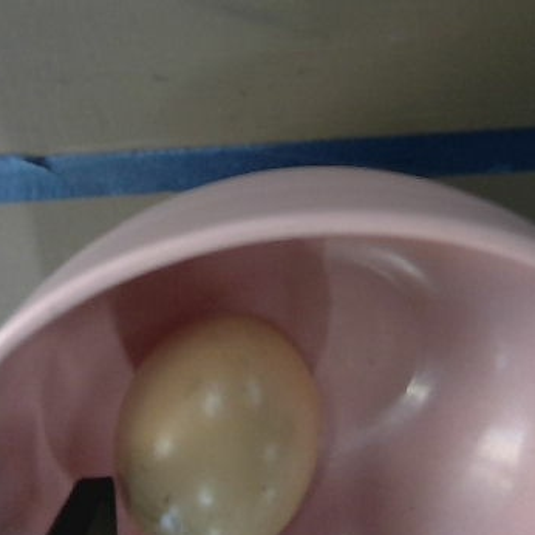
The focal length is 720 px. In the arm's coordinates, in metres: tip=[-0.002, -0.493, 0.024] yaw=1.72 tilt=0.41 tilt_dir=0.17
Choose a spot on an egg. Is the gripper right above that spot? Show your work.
Egg: at (221, 416)
Going straight down, the gripper lands at: (321, 437)
Offset right in the picture: about -0.022 m
Offset up in the picture: about 0.031 m
Picture right, in the arm's axes = (cos(yaw), sin(yaw)) = (cos(1.72), sin(1.72)) = (-0.149, 0.989)
Picture up, in the arm's axes = (-sin(yaw), cos(yaw)) = (-0.989, -0.149)
Move = offset right * picture right + offset up * picture up = -0.022 * (-0.149, 0.989) + 0.031 * (-0.989, -0.149) = (-0.027, -0.026) m
Goal = tip + move = (-0.002, -0.493) + (-0.027, -0.026) = (-0.029, -0.519) m
Distance to move = sqrt((-0.027)^2 + (-0.026)^2) = 0.037 m
Lined up (within 0.02 m)? 0.037 >= 0.02, so no
